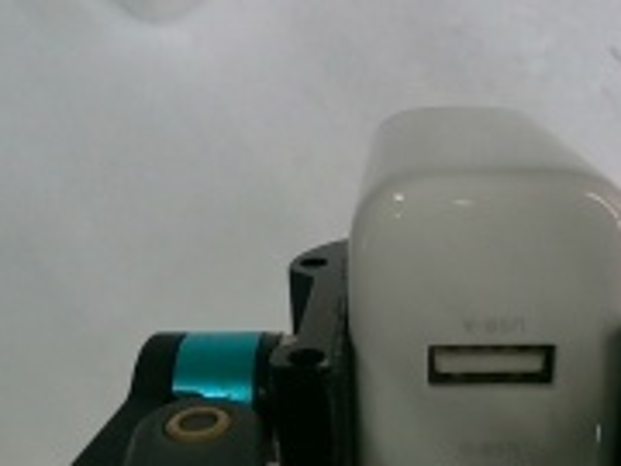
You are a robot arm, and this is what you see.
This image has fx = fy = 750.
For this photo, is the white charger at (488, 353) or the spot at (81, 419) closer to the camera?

the white charger at (488, 353)

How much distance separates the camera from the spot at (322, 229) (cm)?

21.5 cm

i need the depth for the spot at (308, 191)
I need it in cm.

21.7 cm

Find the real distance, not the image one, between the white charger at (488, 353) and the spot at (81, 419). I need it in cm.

15.1 cm

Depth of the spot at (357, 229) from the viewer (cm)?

9.0 cm

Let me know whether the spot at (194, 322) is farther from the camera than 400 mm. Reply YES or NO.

NO

